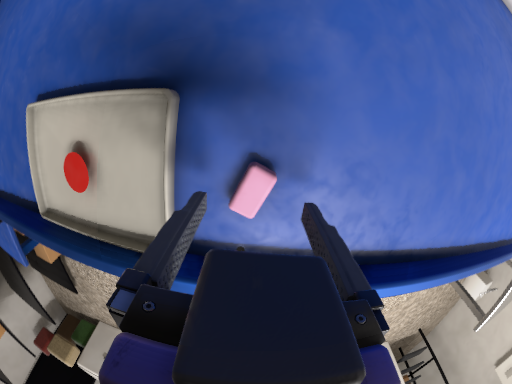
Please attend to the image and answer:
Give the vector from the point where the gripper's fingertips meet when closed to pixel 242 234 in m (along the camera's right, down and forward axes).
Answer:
(-0.014, 0.035, 0.051)

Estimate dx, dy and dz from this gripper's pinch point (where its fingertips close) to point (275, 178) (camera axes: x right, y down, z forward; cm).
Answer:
(1.8, -2.4, 1.0)

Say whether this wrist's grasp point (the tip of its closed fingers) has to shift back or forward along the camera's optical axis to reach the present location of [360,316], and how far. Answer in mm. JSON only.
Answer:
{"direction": "back", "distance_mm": 116}

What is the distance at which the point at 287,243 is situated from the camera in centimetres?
22.4

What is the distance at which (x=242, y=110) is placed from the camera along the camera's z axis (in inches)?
6.77

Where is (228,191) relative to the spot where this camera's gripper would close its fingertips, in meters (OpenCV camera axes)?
(-0.027, -0.012, 0.033)

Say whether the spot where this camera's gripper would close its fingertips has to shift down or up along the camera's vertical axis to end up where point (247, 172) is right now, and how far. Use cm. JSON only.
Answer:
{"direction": "up", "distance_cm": 2.9}

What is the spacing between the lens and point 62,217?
8.25 inches

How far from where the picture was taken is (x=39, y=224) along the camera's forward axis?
0.643ft

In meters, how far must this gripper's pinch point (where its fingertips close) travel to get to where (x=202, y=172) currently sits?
0.07

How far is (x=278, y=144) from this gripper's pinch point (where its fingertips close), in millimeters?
62

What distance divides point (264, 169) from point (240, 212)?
0.152 feet

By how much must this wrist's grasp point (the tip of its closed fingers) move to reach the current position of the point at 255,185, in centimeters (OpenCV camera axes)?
(0.0, -1.8, 1.1)

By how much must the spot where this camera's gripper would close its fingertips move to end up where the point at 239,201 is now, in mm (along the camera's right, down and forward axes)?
(-14, -3, 17)

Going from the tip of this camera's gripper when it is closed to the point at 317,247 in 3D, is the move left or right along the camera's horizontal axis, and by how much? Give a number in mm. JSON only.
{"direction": "right", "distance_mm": 40}

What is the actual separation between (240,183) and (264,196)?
25 millimetres

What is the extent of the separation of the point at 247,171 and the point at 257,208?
36 millimetres

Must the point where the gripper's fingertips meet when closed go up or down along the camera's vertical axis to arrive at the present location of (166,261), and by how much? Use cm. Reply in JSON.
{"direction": "down", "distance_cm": 2.0}

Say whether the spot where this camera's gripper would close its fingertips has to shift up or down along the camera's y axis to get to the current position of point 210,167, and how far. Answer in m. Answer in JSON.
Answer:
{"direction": "up", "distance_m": 0.036}

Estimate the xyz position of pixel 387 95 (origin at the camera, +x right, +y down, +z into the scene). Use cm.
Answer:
(13.4, -9.9, 16.1)
